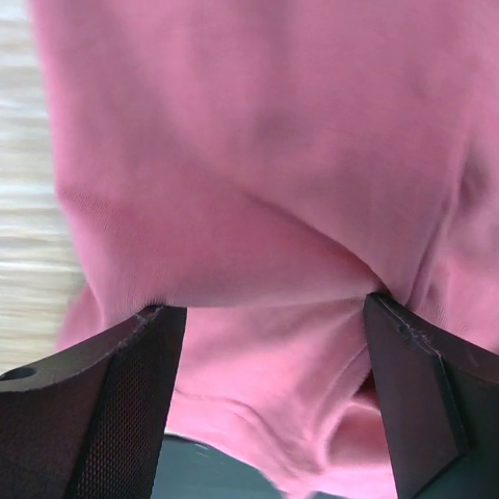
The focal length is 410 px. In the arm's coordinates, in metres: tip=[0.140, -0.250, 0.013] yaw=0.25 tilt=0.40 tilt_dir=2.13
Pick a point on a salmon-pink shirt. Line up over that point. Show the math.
Salmon-pink shirt: at (267, 136)
Where the gripper would land: (278, 301)
Error right in the picture ≈ -0.004 m
Error up in the picture ≈ 0.057 m
Picture right, in the arm's axes = (cos(yaw), sin(yaw)) = (cos(0.25), sin(0.25)) = (0.969, 0.247)
Picture up, in the arm's axes = (-sin(yaw), cos(yaw)) = (-0.247, 0.969)
Move = error right × picture right + error up × picture up = -0.004 × (0.969, 0.247) + 0.057 × (-0.247, 0.969) = (-0.018, 0.054) m
Target = tip + move = (0.140, -0.250) + (-0.018, 0.054) = (0.122, -0.196) m
Length of the move = √((-0.018)² + 0.054²) = 0.057 m
Lined up to begin with (within 0.02 m)? 0.057 ≥ 0.02, so no
